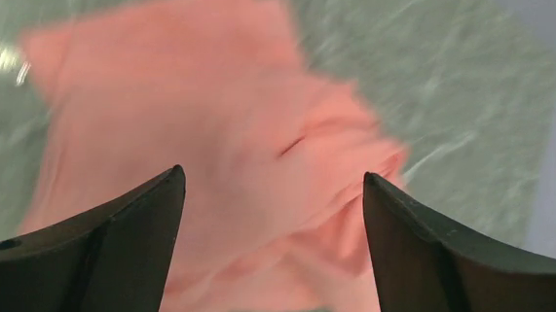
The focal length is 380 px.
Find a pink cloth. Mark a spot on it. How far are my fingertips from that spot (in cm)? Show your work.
Where the fingertips would meet: at (272, 178), depth: about 14.9 cm
Pink cloth: at (193, 80), depth: about 30.7 cm
Forward = object depth - fingertip depth = 30.7 - 14.9 = 15.8 cm
Right of the fingertips: about -7.0 cm
Down from the fingertips: about -6.1 cm
Straight-line distance = sqrt(forward^2 + right^2 + down^2) = sqrt(15.8^2 + (-7.0)^2 + (-6.1)^2) = 18.3 cm
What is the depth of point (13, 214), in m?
0.249
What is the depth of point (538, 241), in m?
0.688
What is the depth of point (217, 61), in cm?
31.8
